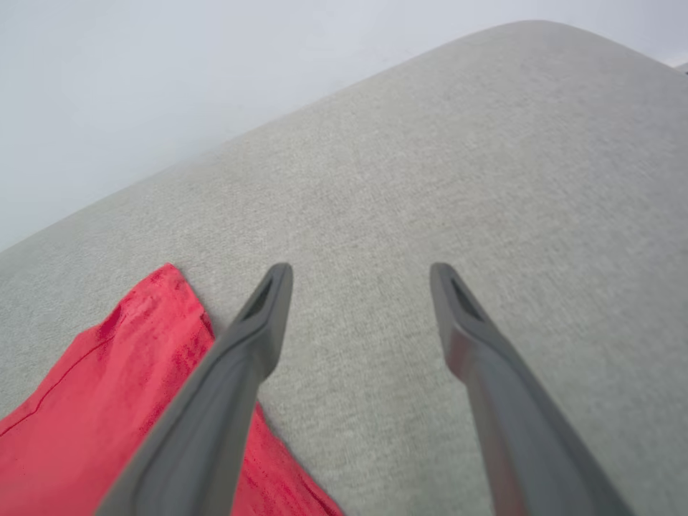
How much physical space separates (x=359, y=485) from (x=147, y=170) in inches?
25.19

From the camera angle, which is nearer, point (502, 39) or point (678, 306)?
point (678, 306)

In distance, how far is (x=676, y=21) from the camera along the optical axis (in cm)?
54.5

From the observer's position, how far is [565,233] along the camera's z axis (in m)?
0.184

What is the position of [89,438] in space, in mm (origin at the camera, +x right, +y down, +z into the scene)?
(-147, 104, 201)

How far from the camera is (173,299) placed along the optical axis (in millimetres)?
243

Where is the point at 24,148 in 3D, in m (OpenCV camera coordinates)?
(-0.525, -0.179, 0.564)

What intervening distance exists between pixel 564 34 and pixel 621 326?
1.066 feet

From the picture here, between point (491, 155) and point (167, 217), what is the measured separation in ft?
0.943

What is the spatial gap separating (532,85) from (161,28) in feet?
1.608

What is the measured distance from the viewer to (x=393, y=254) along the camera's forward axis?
213 millimetres

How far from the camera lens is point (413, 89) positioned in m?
0.331

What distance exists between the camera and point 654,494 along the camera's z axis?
0.113 m

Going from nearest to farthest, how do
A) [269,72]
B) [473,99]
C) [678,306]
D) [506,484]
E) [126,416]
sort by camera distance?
[506,484]
[678,306]
[126,416]
[473,99]
[269,72]

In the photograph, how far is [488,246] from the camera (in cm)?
19.5

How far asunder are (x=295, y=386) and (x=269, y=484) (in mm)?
45

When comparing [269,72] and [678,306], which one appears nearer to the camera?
[678,306]

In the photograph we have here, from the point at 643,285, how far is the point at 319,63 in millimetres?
528

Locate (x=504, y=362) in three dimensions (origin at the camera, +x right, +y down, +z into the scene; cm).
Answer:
(3.4, 2.2, 7.3)

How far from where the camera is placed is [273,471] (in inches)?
6.22

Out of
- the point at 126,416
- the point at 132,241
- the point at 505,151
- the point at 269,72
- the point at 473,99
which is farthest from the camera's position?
the point at 269,72

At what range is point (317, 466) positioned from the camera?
16.1 centimetres

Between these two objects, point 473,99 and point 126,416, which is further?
point 473,99
